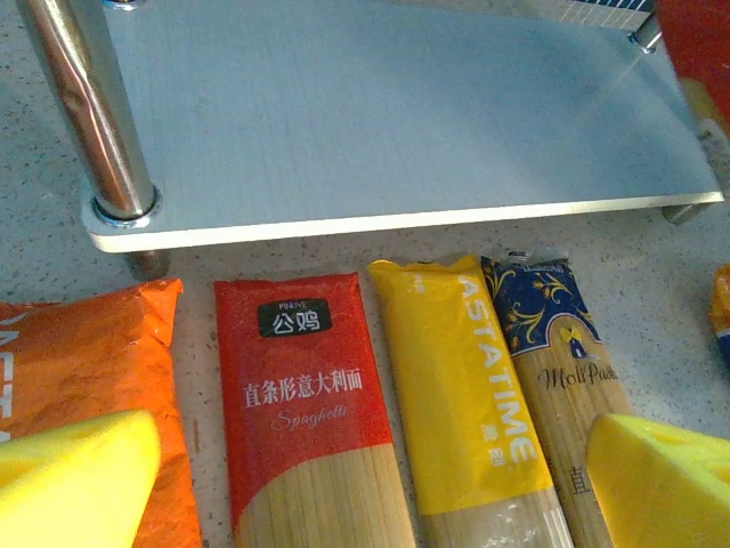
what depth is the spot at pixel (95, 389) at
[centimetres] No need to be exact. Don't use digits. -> nineteen centimetres
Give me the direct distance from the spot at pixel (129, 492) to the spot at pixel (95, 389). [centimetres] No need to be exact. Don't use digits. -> thirteen centimetres
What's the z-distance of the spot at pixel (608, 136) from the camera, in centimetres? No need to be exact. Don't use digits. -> thirty-four centimetres
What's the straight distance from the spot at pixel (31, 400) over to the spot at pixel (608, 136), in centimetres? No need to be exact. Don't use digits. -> forty centimetres
